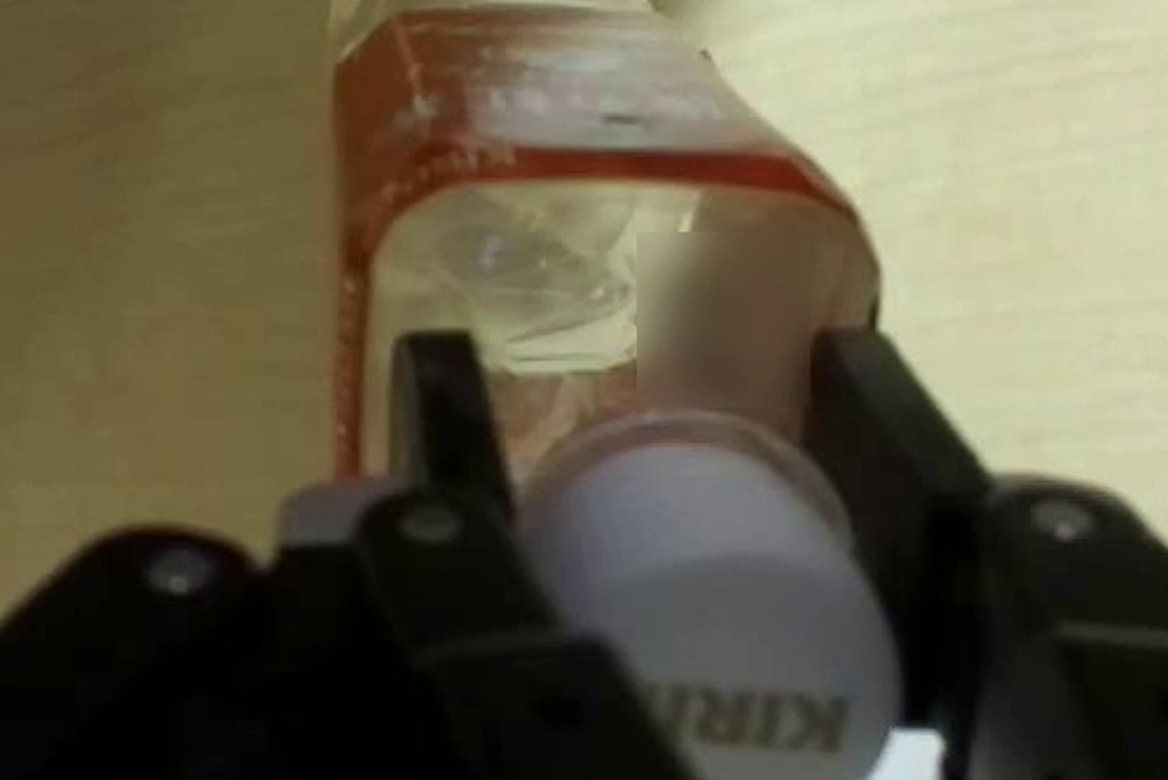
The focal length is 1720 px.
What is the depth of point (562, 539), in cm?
14.7
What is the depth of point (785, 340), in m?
0.17
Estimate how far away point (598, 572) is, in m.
0.14
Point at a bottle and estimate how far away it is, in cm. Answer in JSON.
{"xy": [591, 221], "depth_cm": 17.6}
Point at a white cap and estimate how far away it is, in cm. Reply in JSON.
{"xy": [684, 518], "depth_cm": 14.4}
